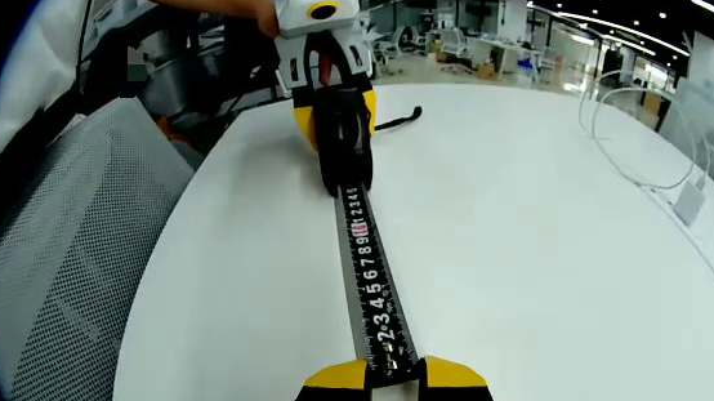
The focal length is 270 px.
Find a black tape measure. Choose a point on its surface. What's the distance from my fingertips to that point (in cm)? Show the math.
Where the fingertips would meet: at (405, 347), depth ~ 12.5 cm
Black tape measure: at (376, 315), depth ~ 13.4 cm
Ahead = object depth - fingertip depth = 13.4 - 12.5 = 0.9 cm
Right of the fingertips ~ -1.5 cm
Down from the fingertips ~ -1.5 cm
Total distance = sqrt(ahead**2 + right**2 + down**2) = sqrt(0.9**2 + (-1.5)**2 + (-1.5)**2) = 2.3 cm
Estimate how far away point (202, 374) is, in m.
0.108
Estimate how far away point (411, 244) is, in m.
0.188
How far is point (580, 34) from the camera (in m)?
3.506
